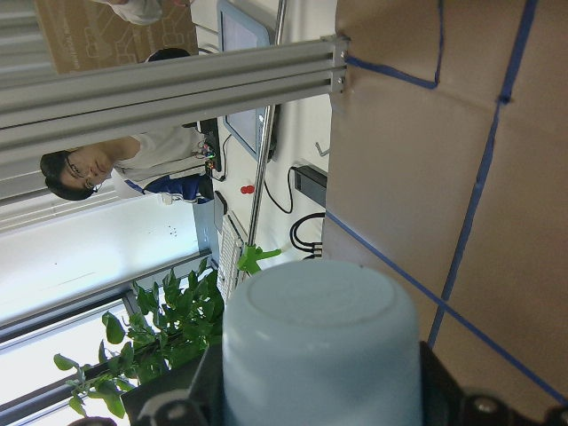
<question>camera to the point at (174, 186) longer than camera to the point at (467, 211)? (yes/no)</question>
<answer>Yes</answer>
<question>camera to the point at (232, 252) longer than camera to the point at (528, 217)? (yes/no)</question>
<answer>Yes</answer>
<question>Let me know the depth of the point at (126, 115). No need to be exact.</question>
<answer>About 402 mm</answer>
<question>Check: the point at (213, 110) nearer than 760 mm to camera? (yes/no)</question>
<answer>Yes</answer>
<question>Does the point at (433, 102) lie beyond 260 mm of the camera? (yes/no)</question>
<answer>Yes</answer>
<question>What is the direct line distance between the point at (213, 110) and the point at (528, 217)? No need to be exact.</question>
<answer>About 331 mm</answer>
